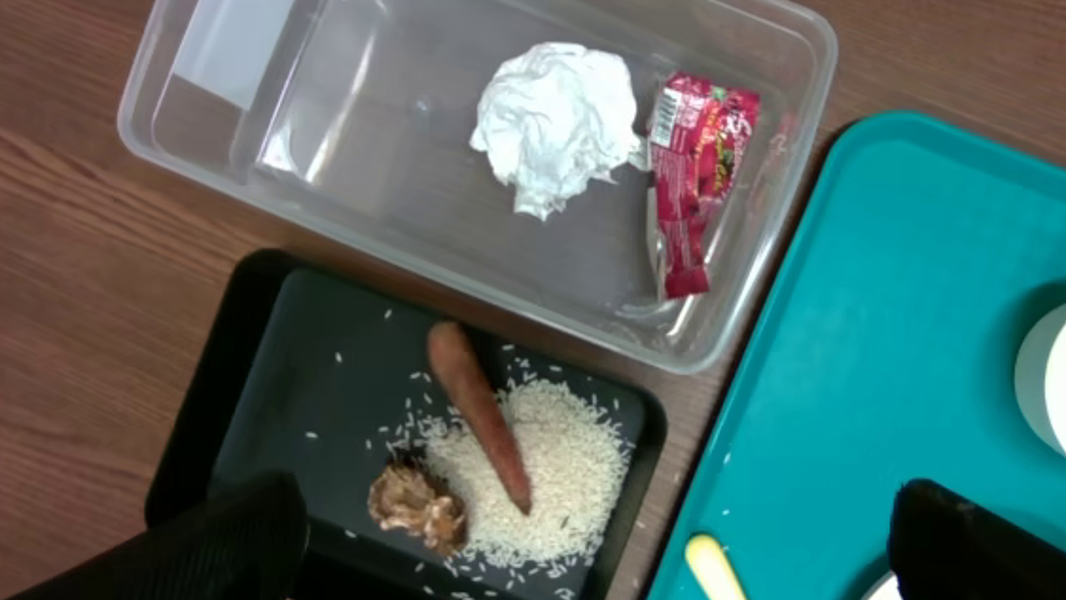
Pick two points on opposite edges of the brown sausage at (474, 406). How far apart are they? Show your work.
Physical span ≈ 12.7 cm
Opposite edges: (435, 324), (526, 514)
Span in the image = √((526 - 435)² + (514 - 324)²) = 211 px
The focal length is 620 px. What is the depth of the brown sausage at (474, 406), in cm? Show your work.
Distance = focal length × physical span / span in the image = 620 × 12.7 / 211 = 37.3 cm
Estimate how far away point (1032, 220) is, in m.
0.39
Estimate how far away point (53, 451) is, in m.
0.40
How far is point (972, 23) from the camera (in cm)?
39.6
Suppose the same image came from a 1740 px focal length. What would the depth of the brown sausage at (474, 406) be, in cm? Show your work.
Distance = focal length × physical span / span in the image = 1740 × 12.7 / 211 = 104.7 cm
